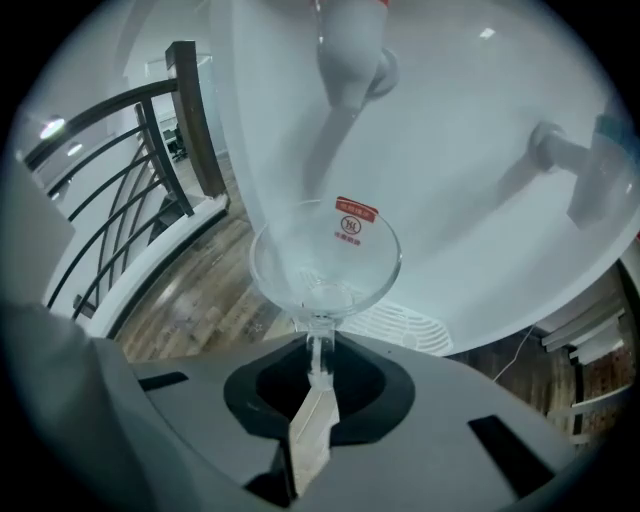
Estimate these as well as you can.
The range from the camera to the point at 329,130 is 7.3 cm.
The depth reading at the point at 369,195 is 9.2 cm.
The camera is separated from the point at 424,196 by 7.4 cm.
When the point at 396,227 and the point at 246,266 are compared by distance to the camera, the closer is the point at 396,227.
